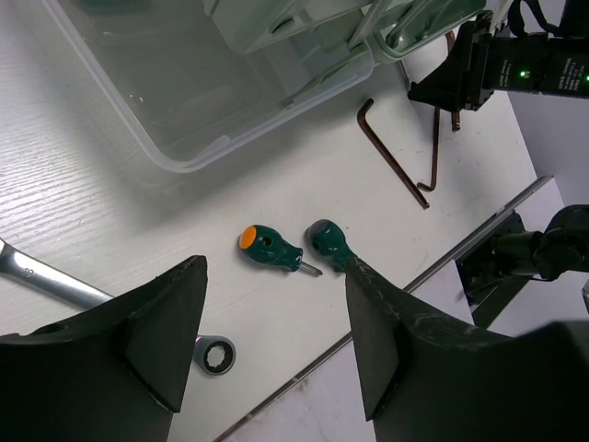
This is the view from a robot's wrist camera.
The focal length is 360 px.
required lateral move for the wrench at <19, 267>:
Left
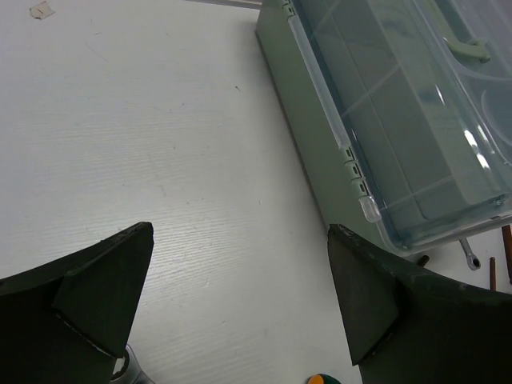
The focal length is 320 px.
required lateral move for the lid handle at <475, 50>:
Right
